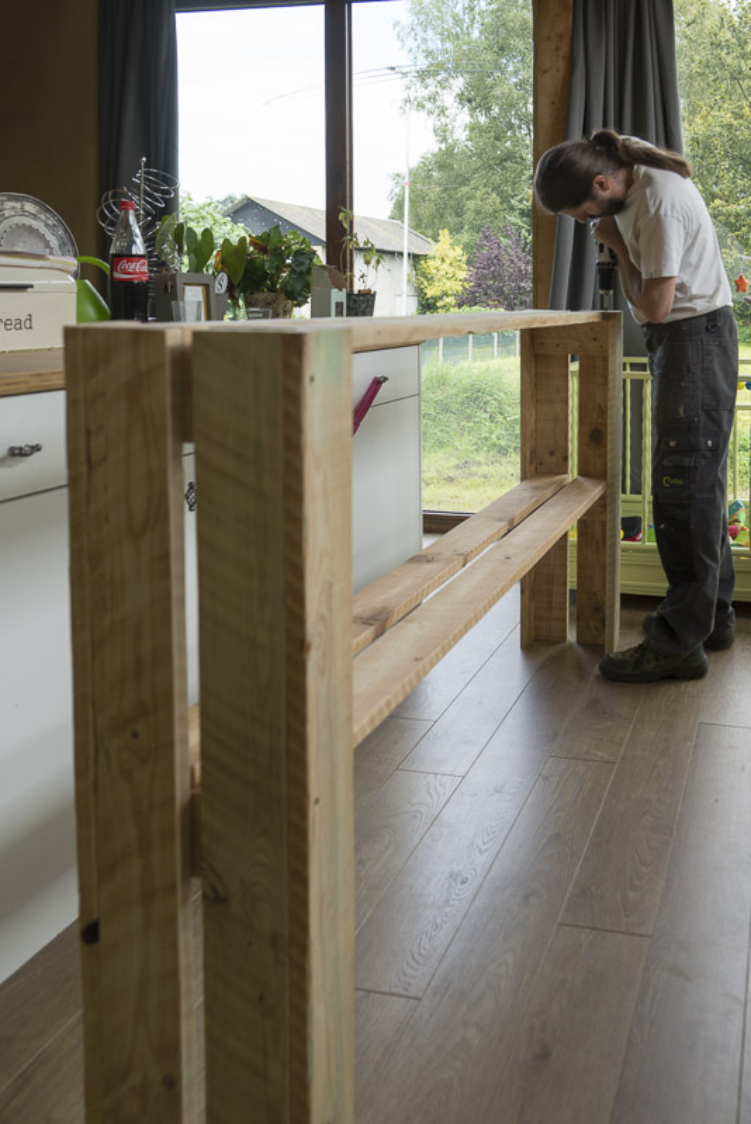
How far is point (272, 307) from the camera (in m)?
2.668
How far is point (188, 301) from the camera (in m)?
2.336
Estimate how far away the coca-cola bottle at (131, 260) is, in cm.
225.4
